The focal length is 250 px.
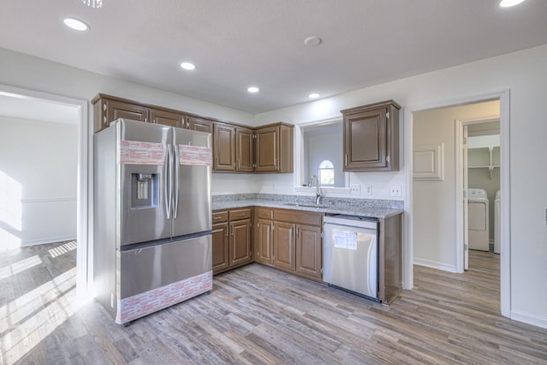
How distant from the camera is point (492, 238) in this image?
4593mm

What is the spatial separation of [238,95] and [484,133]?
4.61m

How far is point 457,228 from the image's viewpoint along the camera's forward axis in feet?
11.4

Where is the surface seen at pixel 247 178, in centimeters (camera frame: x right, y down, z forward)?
(-48, -8, 466)

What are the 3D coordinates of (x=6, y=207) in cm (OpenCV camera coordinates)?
(-517, 48, 490)

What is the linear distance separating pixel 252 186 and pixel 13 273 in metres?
3.66

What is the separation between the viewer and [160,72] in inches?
114

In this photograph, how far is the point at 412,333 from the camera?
2146mm

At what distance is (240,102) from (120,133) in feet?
6.97

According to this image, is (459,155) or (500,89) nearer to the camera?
(500,89)

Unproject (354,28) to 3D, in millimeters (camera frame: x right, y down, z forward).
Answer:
(656, -1242, 2015)

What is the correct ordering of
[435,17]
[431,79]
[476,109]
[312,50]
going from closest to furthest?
1. [435,17]
2. [312,50]
3. [431,79]
4. [476,109]

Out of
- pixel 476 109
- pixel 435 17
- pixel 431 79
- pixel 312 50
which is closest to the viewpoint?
pixel 435 17

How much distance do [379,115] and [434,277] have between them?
2.31 meters

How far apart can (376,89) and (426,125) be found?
45.5 inches

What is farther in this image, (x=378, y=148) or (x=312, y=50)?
(x=378, y=148)

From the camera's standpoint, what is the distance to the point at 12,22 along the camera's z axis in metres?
1.96

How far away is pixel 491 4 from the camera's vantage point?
5.65ft

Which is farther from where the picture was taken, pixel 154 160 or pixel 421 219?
pixel 421 219

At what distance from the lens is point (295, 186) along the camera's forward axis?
13.7 ft

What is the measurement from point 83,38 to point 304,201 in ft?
10.6

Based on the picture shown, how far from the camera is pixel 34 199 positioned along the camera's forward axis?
5184 millimetres

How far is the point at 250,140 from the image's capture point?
14.1 feet
